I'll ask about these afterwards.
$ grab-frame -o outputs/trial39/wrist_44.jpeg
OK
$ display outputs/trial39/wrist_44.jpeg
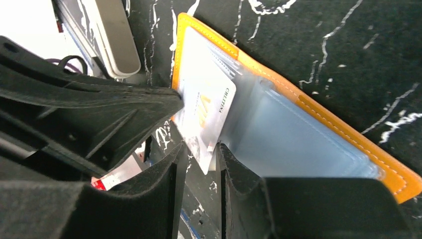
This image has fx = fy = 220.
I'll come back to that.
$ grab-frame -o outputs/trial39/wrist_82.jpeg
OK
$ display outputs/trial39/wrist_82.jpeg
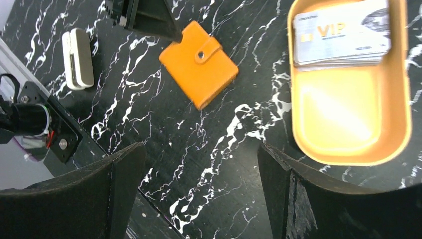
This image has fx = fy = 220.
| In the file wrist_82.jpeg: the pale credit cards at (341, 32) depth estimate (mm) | 226 |
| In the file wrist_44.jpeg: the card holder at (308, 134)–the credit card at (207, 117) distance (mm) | 68 |
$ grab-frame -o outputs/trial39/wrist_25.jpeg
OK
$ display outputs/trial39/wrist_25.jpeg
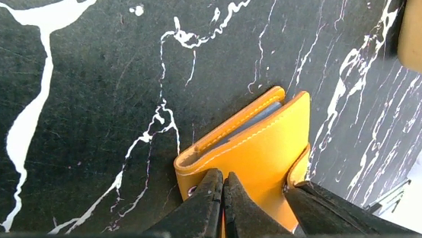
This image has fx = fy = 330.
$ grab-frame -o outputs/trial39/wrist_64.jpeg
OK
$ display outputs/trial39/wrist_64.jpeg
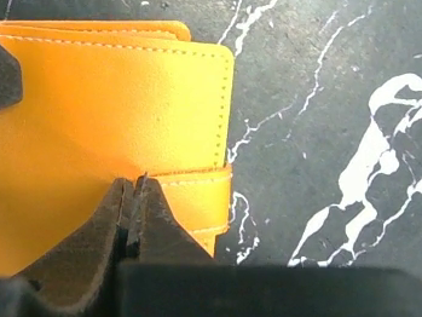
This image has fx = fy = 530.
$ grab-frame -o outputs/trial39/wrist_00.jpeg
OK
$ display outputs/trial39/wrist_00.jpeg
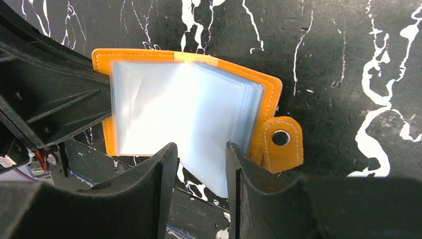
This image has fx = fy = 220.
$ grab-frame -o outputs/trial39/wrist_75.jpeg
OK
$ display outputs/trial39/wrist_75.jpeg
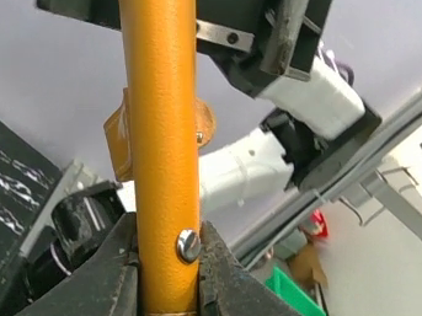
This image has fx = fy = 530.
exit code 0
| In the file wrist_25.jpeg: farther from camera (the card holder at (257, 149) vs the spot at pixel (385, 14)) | spot at pixel (385, 14) |
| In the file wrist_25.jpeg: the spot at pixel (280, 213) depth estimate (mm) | 187 |
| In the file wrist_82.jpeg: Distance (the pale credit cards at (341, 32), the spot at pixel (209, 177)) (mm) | 239 |
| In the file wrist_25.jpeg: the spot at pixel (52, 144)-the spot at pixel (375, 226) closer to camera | spot at pixel (52, 144) |
